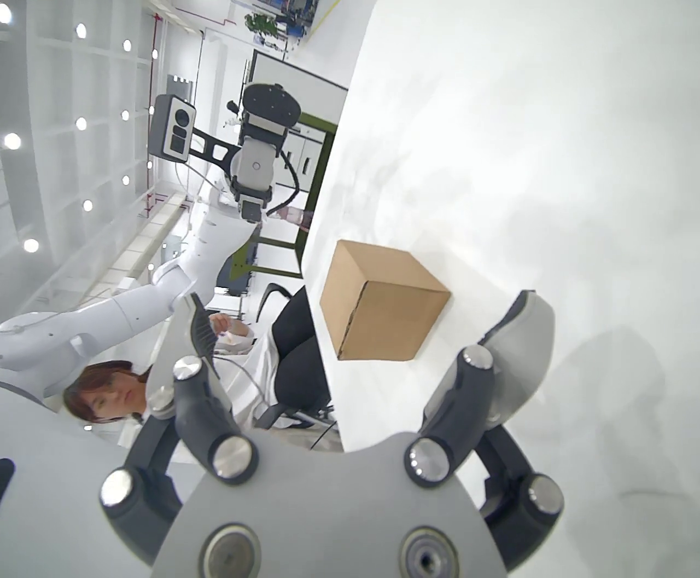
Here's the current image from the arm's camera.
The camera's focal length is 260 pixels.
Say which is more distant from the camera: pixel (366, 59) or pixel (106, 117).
pixel (106, 117)
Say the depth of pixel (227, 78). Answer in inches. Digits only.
201.5
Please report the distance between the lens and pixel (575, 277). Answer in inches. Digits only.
5.4
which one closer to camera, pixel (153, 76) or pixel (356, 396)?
pixel (356, 396)
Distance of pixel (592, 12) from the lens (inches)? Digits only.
5.2
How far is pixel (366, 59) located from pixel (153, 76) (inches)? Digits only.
277.6
